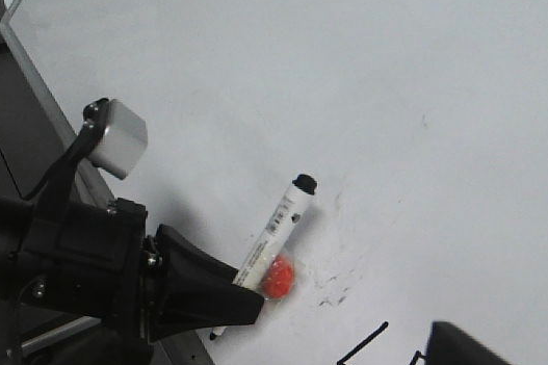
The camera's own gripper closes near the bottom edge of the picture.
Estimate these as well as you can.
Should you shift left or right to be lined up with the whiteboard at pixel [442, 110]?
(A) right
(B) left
A
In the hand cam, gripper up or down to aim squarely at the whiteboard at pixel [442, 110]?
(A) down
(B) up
B
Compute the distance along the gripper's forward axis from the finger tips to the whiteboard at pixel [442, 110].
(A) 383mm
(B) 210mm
B
